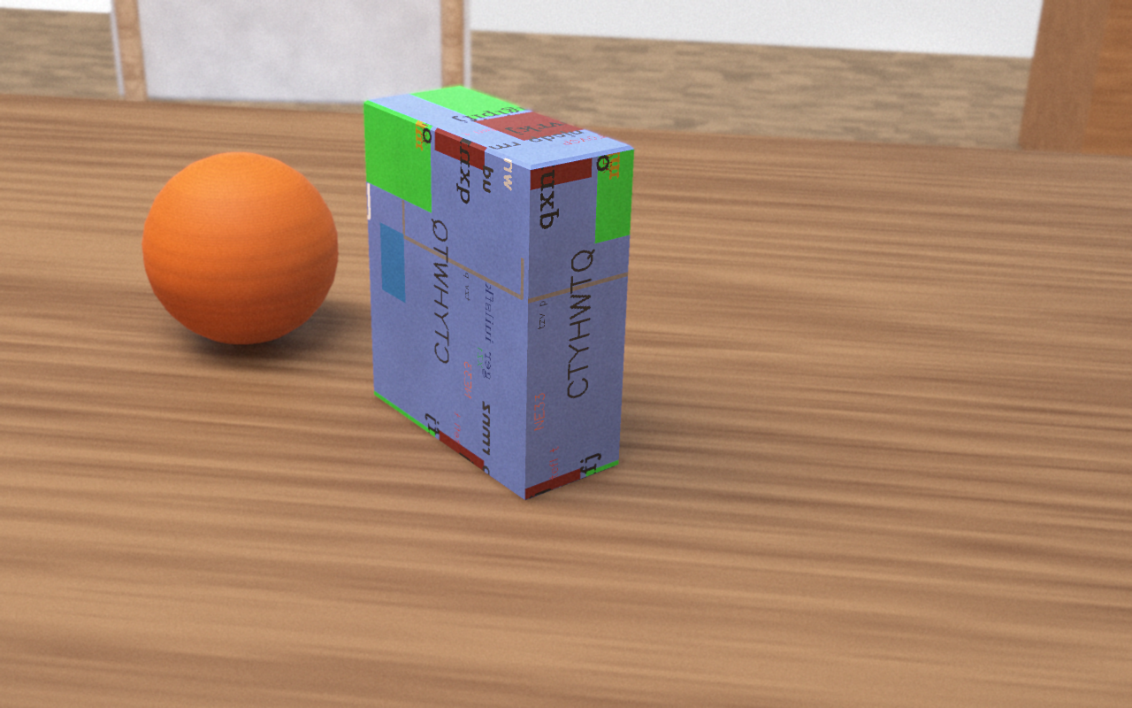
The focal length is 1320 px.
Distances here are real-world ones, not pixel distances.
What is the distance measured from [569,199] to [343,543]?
0.094 meters

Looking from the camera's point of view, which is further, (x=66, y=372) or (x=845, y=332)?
(x=845, y=332)

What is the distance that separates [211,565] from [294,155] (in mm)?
322

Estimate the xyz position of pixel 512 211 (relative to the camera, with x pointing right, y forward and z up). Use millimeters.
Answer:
(-12, 293, 32)

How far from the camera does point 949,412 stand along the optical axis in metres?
0.370

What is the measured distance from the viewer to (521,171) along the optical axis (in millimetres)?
287

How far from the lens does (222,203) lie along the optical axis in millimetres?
365

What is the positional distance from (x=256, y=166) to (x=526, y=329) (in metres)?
0.120

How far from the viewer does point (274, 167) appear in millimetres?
380

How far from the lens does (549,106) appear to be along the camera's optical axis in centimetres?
368.9

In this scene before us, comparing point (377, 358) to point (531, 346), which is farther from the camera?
point (377, 358)

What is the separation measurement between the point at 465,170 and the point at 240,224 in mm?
90

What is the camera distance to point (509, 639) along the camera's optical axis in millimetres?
270

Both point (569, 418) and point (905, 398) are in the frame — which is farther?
point (905, 398)

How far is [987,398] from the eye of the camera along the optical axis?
0.378 m

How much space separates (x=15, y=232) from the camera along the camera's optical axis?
0.482m

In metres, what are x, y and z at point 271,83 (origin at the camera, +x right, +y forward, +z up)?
(-0.353, 1.576, 0.324)
